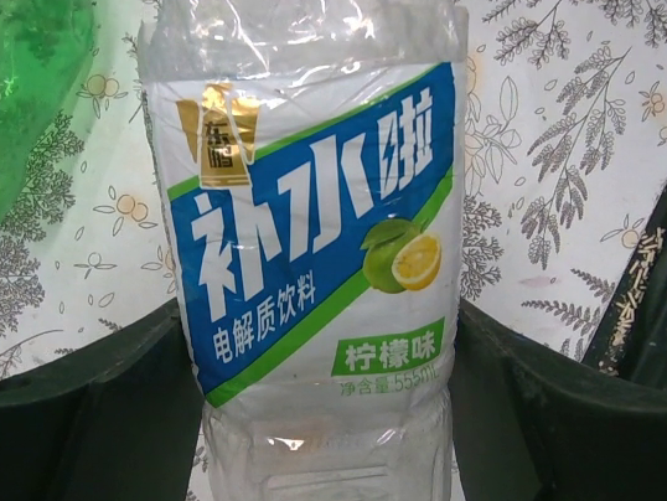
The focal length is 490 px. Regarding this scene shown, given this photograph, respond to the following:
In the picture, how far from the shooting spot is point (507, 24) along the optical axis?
0.741 feet

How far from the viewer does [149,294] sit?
23.8cm

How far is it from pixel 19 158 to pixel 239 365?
174 millimetres

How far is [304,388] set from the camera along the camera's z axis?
0.325ft

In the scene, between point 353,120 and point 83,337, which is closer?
point 353,120

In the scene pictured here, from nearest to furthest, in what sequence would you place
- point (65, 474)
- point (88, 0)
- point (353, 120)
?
point (65, 474) → point (353, 120) → point (88, 0)

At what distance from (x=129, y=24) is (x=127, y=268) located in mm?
120

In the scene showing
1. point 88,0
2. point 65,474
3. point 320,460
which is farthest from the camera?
point 88,0

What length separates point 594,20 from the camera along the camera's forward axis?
0.735ft

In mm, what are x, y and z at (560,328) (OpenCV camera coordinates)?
(107, 37, 229)

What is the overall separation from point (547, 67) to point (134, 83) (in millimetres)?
199

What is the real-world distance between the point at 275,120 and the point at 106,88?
0.193 metres

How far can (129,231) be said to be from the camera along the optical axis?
23.7cm

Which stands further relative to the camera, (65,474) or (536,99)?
(536,99)

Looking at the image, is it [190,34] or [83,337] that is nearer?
[190,34]

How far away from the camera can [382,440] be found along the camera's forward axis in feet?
0.343

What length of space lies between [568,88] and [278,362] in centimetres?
20.2

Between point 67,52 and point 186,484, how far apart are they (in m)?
0.197

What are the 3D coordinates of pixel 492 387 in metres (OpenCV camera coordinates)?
(0.030, 0.026, 0.091)

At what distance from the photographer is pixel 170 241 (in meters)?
0.093

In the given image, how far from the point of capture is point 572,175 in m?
0.227

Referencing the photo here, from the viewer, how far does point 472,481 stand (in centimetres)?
10.4

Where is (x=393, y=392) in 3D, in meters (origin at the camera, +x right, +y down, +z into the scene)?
(0.012, 0.029, 0.101)
